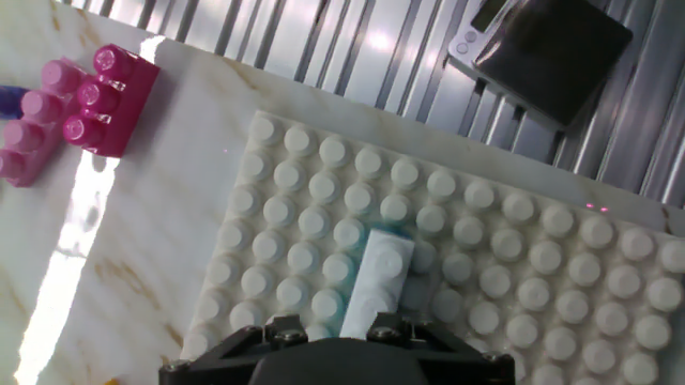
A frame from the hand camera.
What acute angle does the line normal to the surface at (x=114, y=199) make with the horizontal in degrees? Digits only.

90

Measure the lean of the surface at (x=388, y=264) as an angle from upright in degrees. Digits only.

74

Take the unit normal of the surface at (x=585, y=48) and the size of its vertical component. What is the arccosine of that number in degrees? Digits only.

1

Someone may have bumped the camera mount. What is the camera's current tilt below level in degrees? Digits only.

86

